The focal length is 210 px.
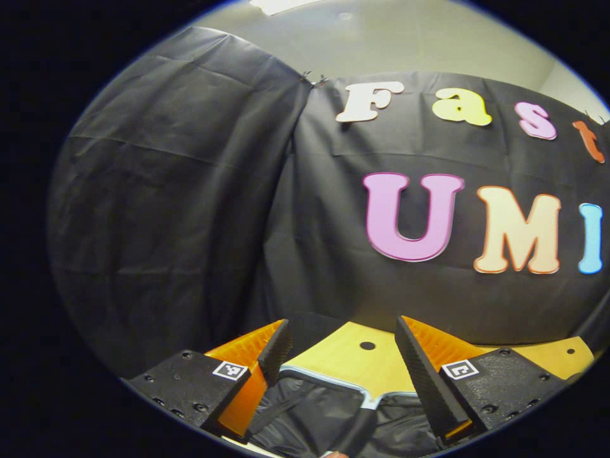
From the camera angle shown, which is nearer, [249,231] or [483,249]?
[483,249]

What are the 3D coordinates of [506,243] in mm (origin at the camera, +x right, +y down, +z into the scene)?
(574, 45, 368)

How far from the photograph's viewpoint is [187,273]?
607 millimetres

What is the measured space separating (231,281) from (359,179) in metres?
0.662

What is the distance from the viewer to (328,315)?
774mm

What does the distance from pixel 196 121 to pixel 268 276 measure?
763 millimetres

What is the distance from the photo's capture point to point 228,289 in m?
0.748

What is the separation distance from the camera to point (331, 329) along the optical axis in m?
0.761

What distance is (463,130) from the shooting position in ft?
1.492

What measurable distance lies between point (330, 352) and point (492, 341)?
1.887ft

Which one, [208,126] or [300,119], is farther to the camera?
[300,119]

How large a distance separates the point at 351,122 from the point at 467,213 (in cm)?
60.2

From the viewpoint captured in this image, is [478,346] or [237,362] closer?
[237,362]

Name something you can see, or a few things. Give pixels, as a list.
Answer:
- suitcase (319, 414)

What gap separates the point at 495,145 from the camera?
15.27 inches

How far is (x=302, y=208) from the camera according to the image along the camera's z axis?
0.854 meters

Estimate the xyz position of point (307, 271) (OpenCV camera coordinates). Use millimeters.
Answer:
(6, 201, 829)

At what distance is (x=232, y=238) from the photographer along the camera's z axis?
2.477 ft
